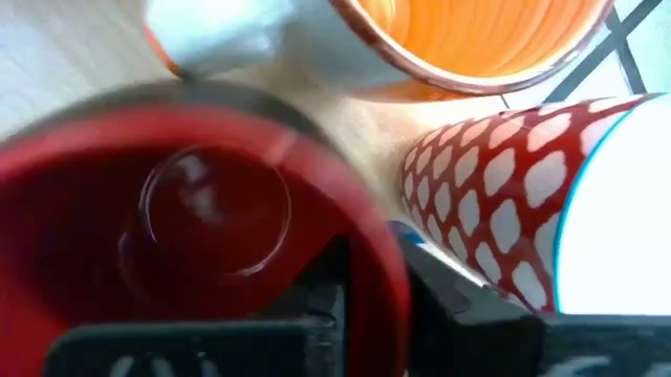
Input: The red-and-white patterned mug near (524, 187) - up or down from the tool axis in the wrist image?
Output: up
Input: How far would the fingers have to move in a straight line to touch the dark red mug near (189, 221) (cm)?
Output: ~8.5 cm
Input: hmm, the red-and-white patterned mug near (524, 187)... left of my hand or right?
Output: right
